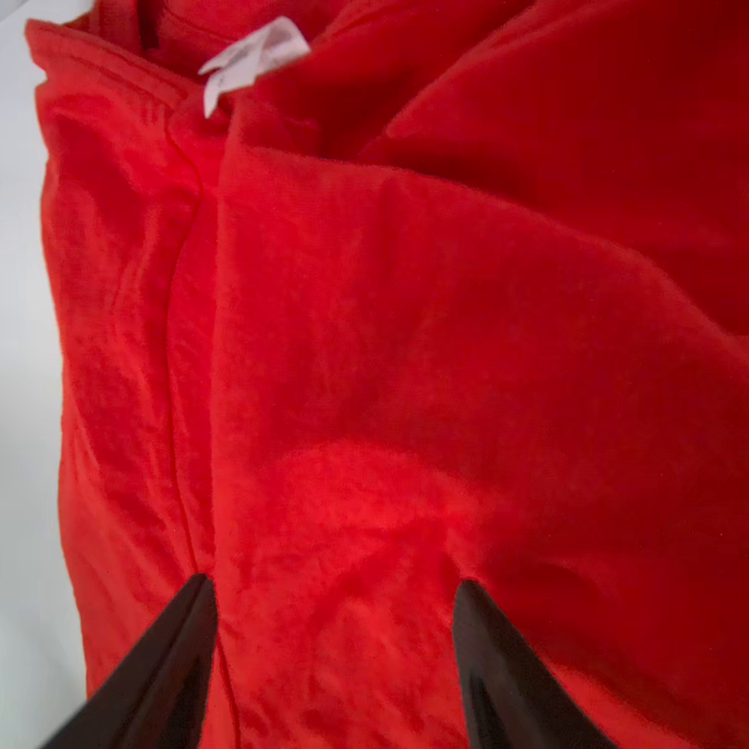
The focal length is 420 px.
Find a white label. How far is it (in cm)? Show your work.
Pixel: (274, 45)
Endpoints: (203, 91), (298, 30)
Size in pixels = √((298 - 203)² + (91 - 30)²) = 113 px
Real size ≈ 3.1 cm
Depth = focal length · real size / size in pixels = 420 · 3.1 / 113 = 11.5 cm
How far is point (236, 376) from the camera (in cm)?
11.0
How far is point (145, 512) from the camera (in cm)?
14.4
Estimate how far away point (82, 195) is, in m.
0.140
